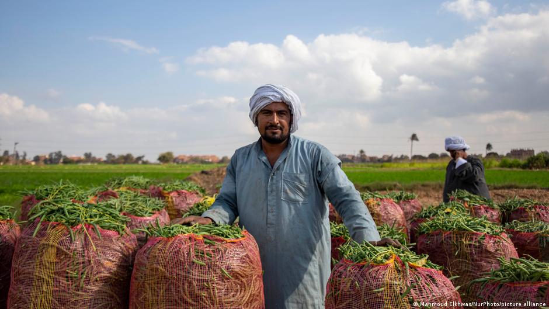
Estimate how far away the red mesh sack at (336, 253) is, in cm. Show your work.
Edges: (335, 236), (335, 263)
True span ≈ 31.9 cm
Apparent span = 263 - 236 = 27 px
Focal length ≈ 380 px
Distance = focal length * true span / apparent span = 380 * 31.9 / 27 = 449.0 cm
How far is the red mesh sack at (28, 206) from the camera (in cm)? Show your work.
Edges: (35, 196), (19, 219)
True span ≈ 37.4 cm
Apparent span = sqrt((35 - 19)^2 + (219 - 196)^2) = 28 px
Distance = focal length * true span / apparent span = 380 * 37.4 / 28 = 507.6 cm
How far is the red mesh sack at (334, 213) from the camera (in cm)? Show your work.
Edges: (329, 203), (342, 222)
True span ≈ 40.0 cm
Apparent span = sqrt((342 - 329)^2 + (222 - 203)^2) = 23 px
Distance = focal length * true span / apparent span = 380 * 40.0 / 23 = 660.9 cm
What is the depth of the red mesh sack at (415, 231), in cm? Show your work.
Edges: (424, 218), (410, 242)
True span ≈ 39.0 cm
Apparent span = sqrt((424 - 410)^2 + (242 - 218)^2) = 28 px
Distance = focal length * true span / apparent span = 380 * 39.0 / 28 = 529.3 cm
